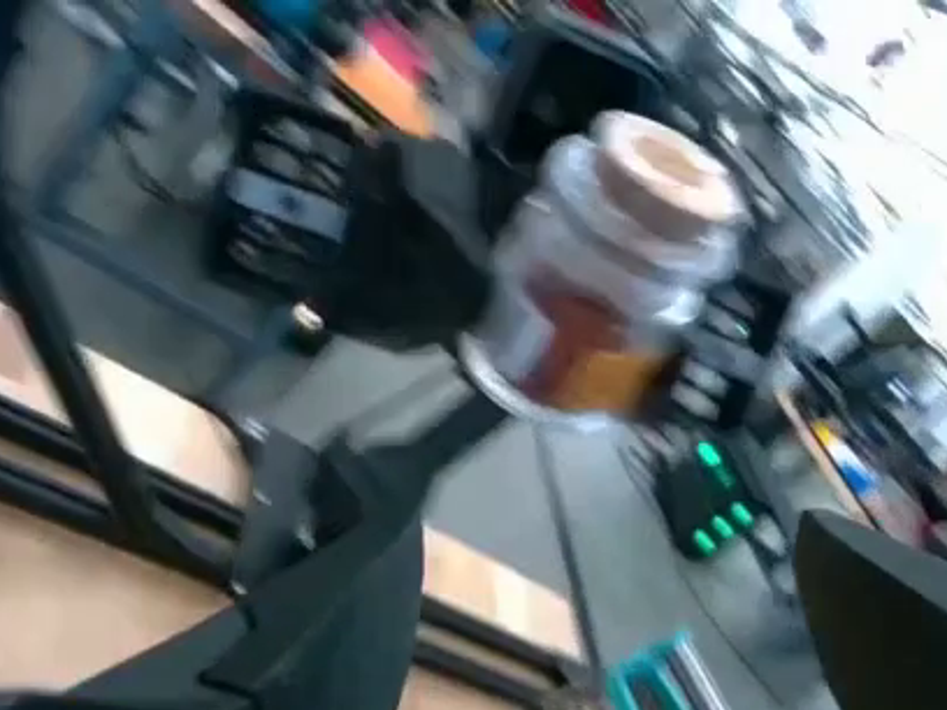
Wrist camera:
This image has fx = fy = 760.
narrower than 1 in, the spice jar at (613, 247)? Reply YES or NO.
NO
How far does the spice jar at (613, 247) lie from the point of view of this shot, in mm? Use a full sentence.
From where the picture was taken, the spice jar at (613, 247) is about 136 mm away.
